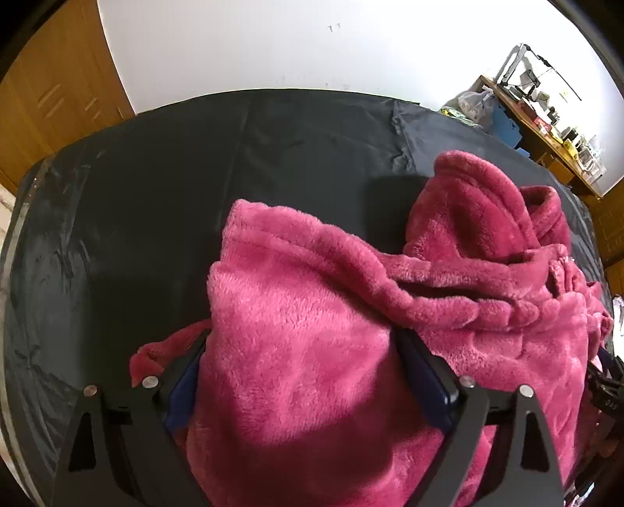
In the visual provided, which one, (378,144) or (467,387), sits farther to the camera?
(378,144)

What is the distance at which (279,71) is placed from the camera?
3.054 ft

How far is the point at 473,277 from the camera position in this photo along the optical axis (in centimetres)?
10.1

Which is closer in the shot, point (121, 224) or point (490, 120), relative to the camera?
point (121, 224)

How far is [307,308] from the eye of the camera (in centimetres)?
10.0

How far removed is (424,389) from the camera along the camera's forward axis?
78 mm

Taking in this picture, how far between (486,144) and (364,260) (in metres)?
0.32

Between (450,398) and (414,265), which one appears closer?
(450,398)

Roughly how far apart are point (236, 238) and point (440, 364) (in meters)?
0.10

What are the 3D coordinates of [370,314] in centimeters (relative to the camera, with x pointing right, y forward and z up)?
(2.9, 10.7, -2.3)

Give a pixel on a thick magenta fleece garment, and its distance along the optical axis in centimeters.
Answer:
(312, 272), 10.8 centimeters

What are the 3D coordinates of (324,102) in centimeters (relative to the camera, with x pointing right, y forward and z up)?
(1.8, 22.3, 18.2)

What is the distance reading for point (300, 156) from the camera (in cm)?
19.1

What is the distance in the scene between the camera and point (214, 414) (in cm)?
7.5

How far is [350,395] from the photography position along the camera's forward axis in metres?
0.09

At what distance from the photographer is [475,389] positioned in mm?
62

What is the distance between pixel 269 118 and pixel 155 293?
192mm

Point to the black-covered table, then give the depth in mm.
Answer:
[156,175], 177 mm
